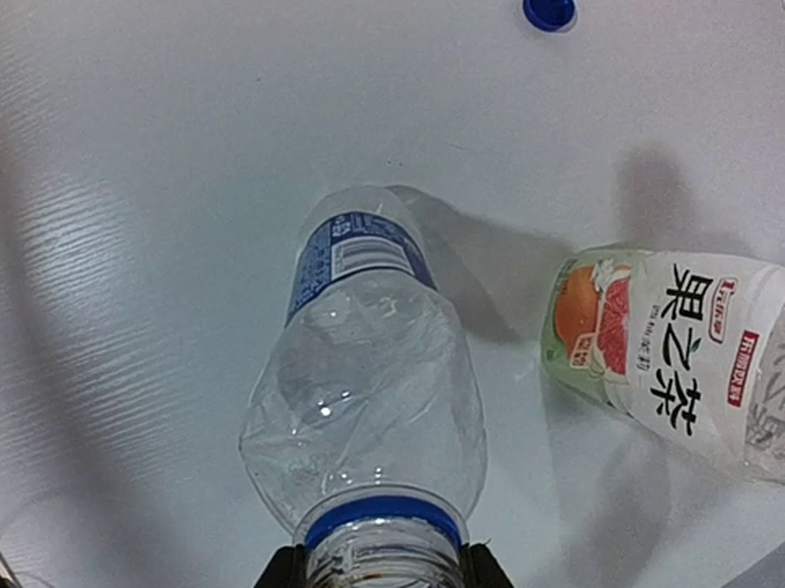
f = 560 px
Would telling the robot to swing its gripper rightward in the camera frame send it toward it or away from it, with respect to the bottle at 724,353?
Toward it.
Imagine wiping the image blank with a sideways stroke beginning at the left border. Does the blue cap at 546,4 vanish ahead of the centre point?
No.
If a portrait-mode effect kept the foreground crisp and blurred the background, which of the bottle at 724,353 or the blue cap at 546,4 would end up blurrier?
The blue cap.
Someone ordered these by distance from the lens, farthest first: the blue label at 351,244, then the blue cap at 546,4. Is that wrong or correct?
Wrong.
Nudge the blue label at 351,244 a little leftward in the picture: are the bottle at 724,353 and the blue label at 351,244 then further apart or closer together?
Further apart.
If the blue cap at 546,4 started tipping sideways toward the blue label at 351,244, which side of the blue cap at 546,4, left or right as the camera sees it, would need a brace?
Left.
